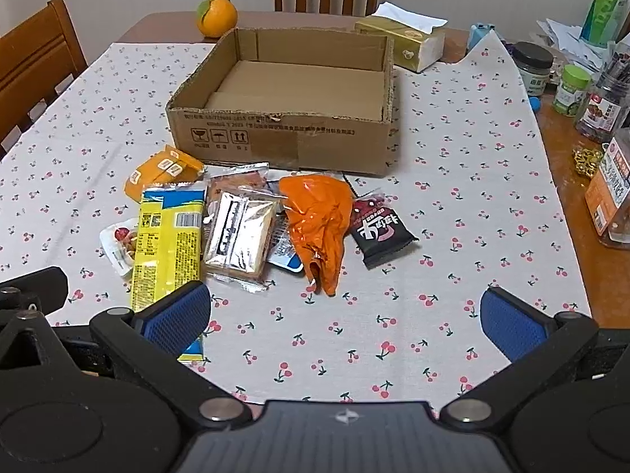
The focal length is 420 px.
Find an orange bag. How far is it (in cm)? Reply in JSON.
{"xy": [318, 206], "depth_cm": 41.3}
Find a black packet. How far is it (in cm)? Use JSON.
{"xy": [378, 232], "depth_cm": 40.9}
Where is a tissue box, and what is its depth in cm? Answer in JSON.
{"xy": [415, 51], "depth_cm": 64.9}
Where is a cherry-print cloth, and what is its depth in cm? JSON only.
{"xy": [468, 181], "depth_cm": 49.5}
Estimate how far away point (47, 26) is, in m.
0.60
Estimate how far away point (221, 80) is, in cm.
59.4
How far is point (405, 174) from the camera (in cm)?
49.7
